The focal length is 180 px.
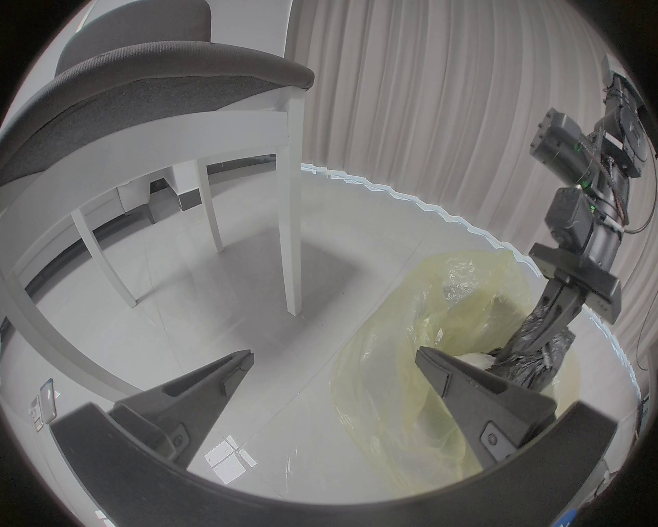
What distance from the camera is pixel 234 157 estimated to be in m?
1.458

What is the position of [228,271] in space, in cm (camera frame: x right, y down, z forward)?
(-31.6, 1.8, 50.1)

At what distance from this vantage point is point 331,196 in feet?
3.467

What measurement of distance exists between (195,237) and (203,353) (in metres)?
0.507

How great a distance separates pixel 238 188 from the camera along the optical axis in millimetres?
1073

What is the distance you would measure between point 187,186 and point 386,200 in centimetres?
120.2

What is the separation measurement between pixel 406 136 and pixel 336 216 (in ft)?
2.765

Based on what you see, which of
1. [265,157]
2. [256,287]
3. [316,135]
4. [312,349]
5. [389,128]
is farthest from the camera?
[265,157]

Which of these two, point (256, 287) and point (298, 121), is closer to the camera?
point (298, 121)

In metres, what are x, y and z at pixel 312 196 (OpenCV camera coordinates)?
(-0.107, -0.414, 1.025)

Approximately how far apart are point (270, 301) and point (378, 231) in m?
0.557

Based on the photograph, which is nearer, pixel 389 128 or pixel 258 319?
pixel 258 319

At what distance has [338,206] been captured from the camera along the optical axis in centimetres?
93.8

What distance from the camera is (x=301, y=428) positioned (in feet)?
0.786

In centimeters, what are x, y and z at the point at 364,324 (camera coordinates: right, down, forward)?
(8.2, 14.2, 41.3)

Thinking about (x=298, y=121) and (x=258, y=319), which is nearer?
(x=298, y=121)

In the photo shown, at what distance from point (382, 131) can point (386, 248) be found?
1017 mm

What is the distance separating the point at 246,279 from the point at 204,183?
0.302m

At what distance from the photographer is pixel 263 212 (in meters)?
0.813

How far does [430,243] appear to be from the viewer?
0.754 meters

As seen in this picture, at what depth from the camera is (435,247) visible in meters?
0.731

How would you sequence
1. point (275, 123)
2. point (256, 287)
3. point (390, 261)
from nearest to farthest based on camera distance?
point (275, 123) < point (256, 287) < point (390, 261)

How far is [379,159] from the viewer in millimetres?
1201
